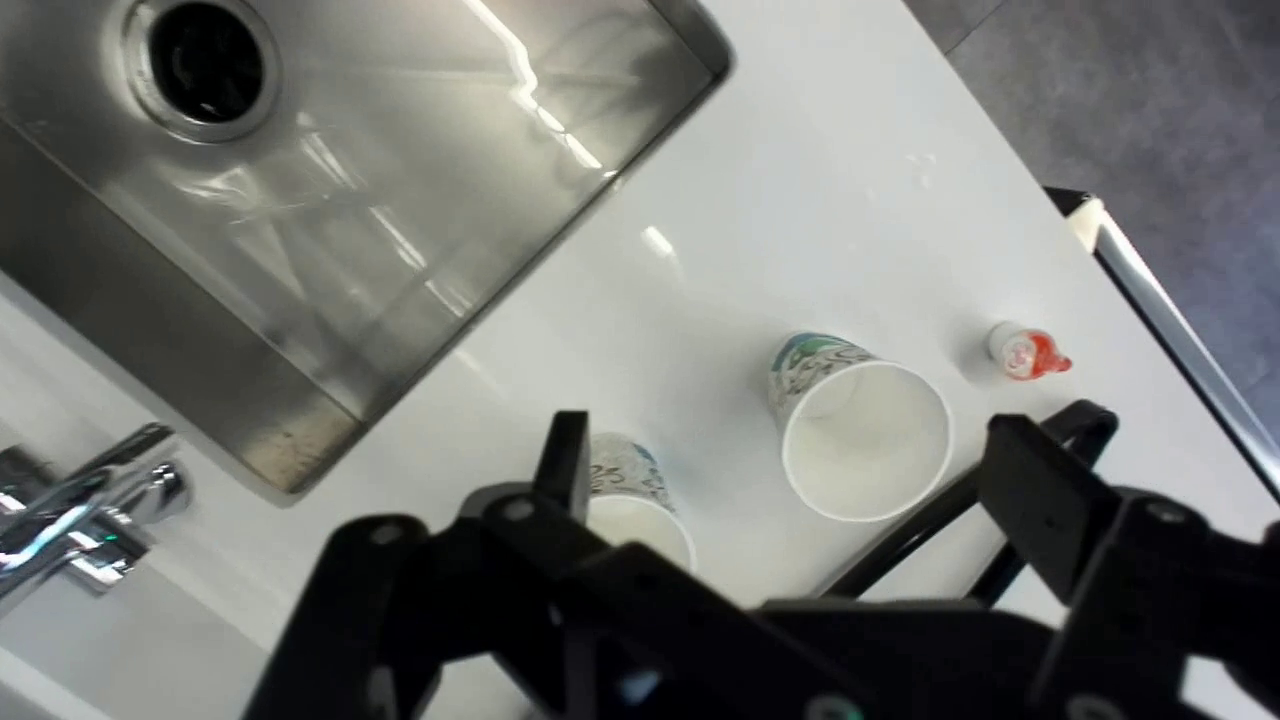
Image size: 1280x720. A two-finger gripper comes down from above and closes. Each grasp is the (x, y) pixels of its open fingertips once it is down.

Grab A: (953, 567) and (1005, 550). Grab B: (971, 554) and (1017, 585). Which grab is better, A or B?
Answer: B

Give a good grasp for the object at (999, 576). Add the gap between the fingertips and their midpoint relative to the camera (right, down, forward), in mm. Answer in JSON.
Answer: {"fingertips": [[963, 584], [1014, 565]], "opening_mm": 38, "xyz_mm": [244, 150, 519]}

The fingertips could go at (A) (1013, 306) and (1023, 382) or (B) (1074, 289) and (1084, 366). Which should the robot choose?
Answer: A

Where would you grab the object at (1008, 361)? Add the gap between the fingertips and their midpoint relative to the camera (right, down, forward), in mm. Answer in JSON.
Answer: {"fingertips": [[1008, 300], [1034, 385]], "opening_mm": 62, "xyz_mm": [242, -12, 470]}

